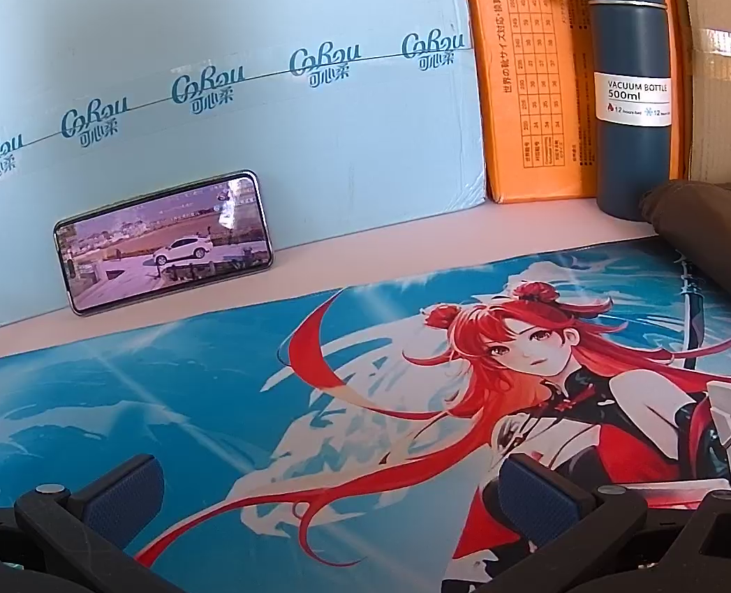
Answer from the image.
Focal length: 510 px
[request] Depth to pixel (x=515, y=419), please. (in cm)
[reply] about 20.6 centimetres
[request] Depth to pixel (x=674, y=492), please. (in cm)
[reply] about 15.5 centimetres
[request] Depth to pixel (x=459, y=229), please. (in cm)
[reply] about 40.7 centimetres
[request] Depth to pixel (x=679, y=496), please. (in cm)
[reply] about 15.3 centimetres
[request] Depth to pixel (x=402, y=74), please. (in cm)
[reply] about 38.5 centimetres
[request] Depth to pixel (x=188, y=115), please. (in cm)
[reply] about 35.5 centimetres
